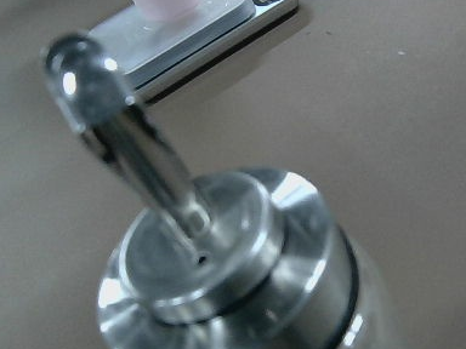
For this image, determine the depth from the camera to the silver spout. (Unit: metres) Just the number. 0.084
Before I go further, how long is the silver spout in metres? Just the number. 0.040
